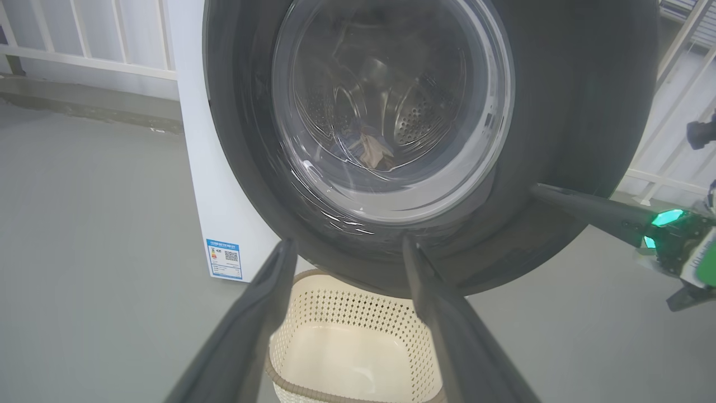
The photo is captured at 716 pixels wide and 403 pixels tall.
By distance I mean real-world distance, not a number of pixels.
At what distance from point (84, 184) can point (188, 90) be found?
2.528ft

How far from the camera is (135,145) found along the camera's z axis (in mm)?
1095

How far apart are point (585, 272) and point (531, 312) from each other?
0.395 m

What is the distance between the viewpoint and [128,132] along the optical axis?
118.5 centimetres

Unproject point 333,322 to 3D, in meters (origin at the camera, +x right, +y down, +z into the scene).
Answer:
(-0.058, 0.231, 0.605)

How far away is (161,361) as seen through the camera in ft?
1.574

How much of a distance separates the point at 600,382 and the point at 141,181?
1.428 m

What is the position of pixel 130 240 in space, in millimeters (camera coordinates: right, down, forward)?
(-602, 58, 695)

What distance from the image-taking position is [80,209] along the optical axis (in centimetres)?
74.5

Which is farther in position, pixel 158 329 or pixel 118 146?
pixel 118 146

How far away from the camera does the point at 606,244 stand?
3.801 ft

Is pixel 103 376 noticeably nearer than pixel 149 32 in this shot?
Yes

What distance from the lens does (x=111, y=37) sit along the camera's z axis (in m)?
1.139

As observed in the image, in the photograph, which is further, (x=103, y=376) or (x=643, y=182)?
(x=643, y=182)

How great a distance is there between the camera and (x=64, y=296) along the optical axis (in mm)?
537

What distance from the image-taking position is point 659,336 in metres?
0.760

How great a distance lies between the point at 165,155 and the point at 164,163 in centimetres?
7.3
